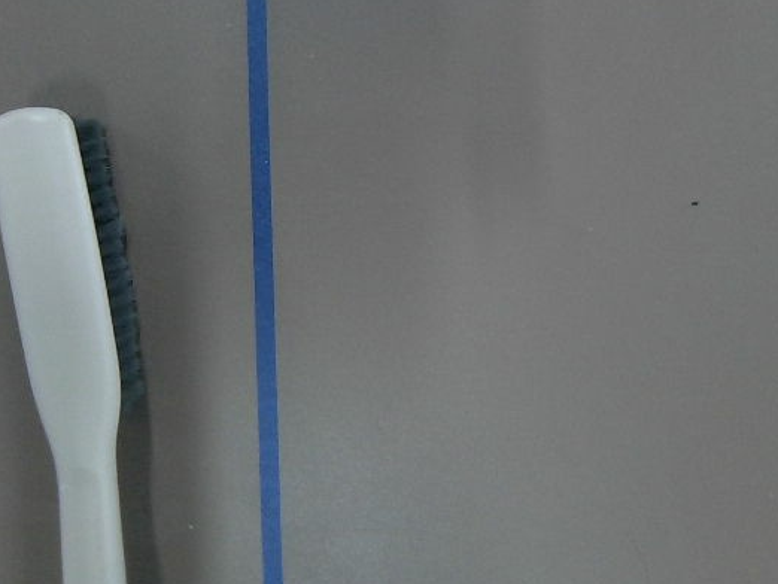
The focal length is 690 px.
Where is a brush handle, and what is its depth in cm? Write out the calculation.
Position in the image: (91, 546)
Edge pixels: (61, 528), (120, 523)
Size in the image = √((120 − 61)² + (528 − 523)²) = 59 px
Real size ≈ 2.4 cm
Distance from the camera = focal length × real size ÷ size in the image = 690 × 2.4 ÷ 59 = 28.1 cm
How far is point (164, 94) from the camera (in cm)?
35.3
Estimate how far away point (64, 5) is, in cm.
34.9
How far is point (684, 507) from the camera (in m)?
0.370
